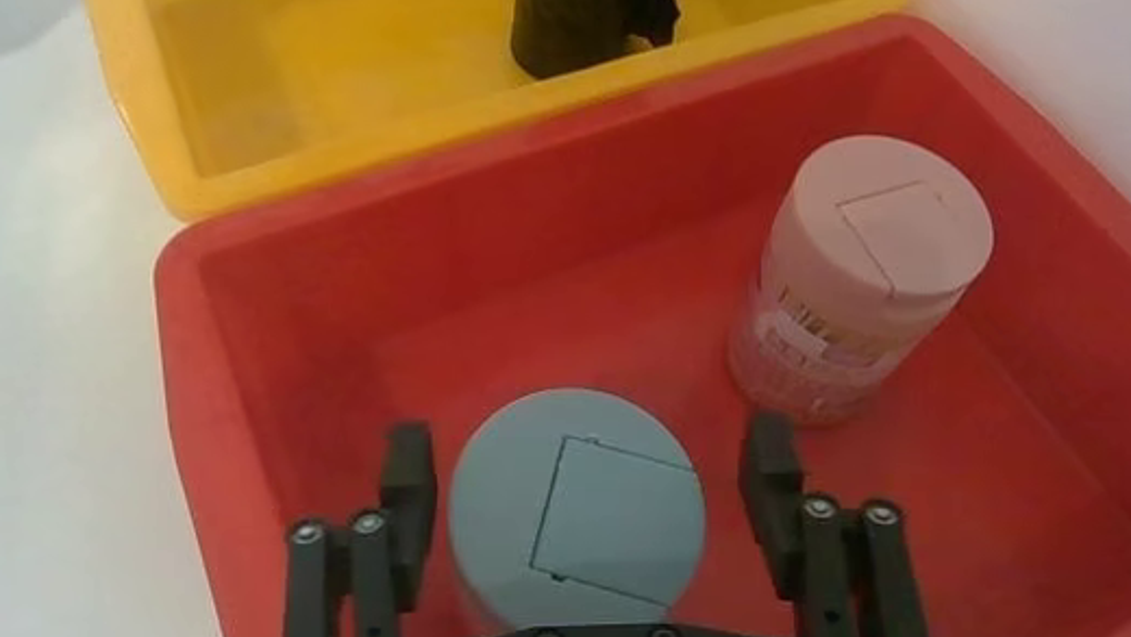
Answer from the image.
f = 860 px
the pink-lidded jar at (864, 279) end-to-end length - 3.4 inches.
farther target (the pink-lidded jar at (864, 279), the grey-lidded jar at (573, 509)) - The pink-lidded jar.
width of the pink-lidded jar at (864, 279) - 1.9 inches.
